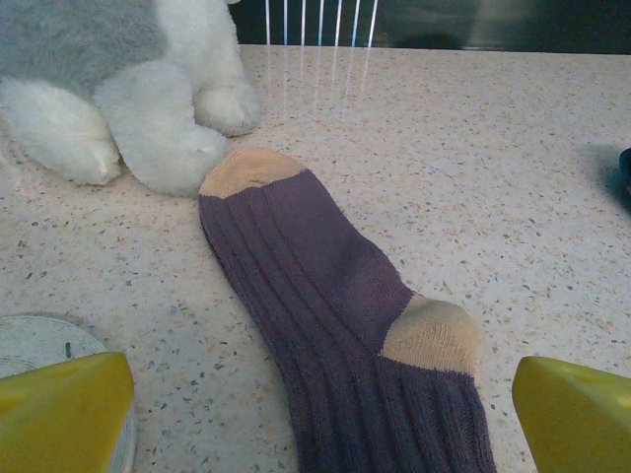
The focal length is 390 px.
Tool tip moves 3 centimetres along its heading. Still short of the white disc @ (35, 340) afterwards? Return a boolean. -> true
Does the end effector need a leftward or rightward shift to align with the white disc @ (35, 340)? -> left
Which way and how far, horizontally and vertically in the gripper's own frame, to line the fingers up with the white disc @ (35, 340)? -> 12.6 centimetres to the left; 4.4 centimetres down
